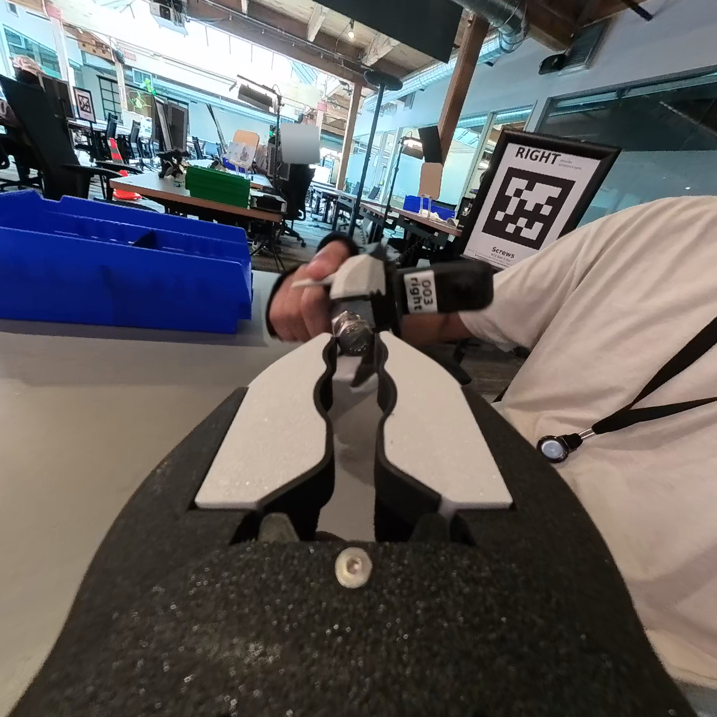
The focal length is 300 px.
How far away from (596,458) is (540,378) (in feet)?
0.39

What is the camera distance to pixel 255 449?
0.243 feet

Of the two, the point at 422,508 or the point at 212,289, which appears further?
the point at 212,289

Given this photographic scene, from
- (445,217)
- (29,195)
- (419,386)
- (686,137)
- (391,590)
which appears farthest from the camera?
(686,137)

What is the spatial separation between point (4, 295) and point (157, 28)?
293.33 inches

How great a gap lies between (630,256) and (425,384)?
0.41 m

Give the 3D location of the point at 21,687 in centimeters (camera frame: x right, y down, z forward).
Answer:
(-14.2, 13.8, 12.6)

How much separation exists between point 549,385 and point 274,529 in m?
0.44

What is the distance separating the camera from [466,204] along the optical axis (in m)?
3.15

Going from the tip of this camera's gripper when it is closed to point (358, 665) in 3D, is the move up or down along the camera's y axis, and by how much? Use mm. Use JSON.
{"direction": "down", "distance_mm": 50}

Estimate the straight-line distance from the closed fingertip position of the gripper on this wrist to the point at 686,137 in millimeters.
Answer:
4643

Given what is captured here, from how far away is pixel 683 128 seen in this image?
2.88 m

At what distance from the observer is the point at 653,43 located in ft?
9.12

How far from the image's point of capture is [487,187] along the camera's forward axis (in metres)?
0.76

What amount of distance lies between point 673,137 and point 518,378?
14.284ft

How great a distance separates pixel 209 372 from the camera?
33.2 centimetres

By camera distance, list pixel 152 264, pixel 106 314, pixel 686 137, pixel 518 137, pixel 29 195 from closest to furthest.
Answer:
pixel 152 264, pixel 106 314, pixel 29 195, pixel 518 137, pixel 686 137

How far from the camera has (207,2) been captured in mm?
4614

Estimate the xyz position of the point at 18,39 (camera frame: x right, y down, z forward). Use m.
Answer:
(-5.162, -4.838, 4.567)

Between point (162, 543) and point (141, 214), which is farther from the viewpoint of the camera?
point (141, 214)

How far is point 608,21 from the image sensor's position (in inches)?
122.17

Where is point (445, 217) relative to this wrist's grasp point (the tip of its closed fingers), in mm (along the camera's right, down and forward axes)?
(744, -1188, 2418)

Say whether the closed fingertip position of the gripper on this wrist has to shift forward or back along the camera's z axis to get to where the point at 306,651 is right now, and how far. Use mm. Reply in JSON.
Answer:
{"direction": "back", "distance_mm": 103}

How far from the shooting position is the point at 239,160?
2173 mm

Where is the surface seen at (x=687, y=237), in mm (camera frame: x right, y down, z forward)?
(346, -127, 317)

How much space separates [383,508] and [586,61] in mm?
5123

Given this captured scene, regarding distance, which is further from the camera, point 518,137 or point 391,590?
point 518,137
